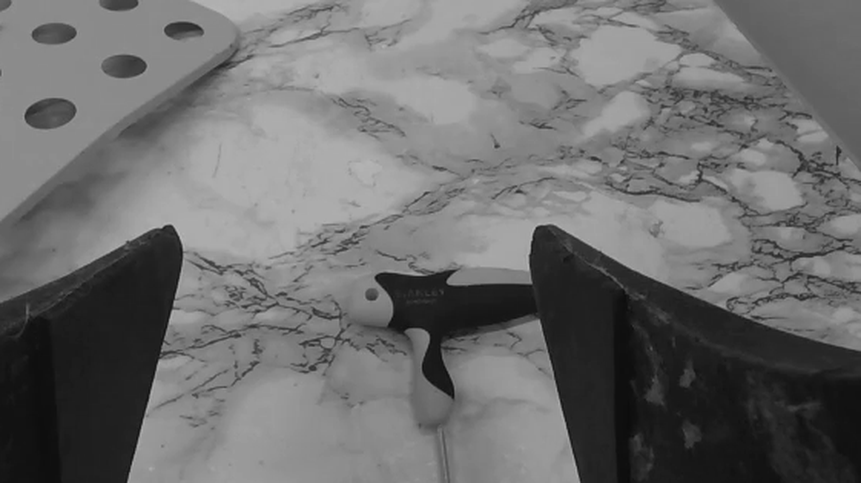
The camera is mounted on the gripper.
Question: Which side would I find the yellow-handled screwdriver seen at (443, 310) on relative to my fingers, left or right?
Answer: right

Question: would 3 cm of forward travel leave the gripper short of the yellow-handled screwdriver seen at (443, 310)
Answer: no

